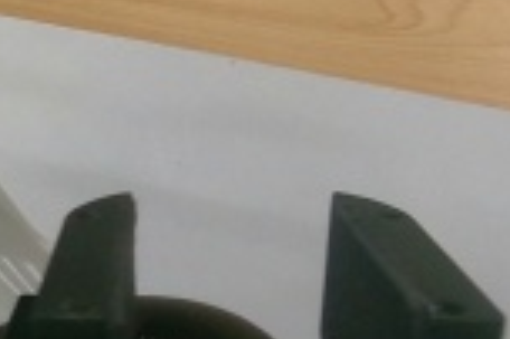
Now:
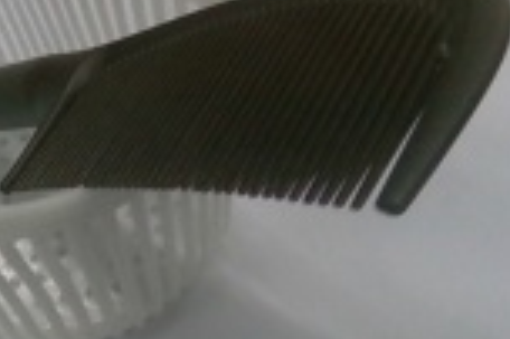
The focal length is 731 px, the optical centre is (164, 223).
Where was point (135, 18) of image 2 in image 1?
[7, 278]
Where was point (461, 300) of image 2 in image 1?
out of view
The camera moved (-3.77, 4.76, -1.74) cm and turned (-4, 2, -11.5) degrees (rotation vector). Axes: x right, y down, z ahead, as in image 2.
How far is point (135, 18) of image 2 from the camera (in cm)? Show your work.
Match in image 1: (7, 278)
Lens distortion: small
Without the rotation = (7, 278) rotated by (4, -2, 11.5) degrees = (-22, 192)
Parallax in y = 192 - 18 = 174 px
Pixels from centre = 192 - 223 = -31 px
Depth = (focal length * move down - pixels from centre * move ahead) / parallax = (731 * 4.76 - (-31) * (-1.74)) / 174 = (3479.56 - 53.94) / 174 = 3425.62 / 174 = 19.7 cm
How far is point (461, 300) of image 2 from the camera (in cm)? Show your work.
Match in image 1: out of view, so can't triangulate
Estimated depth: about 21.8 cm
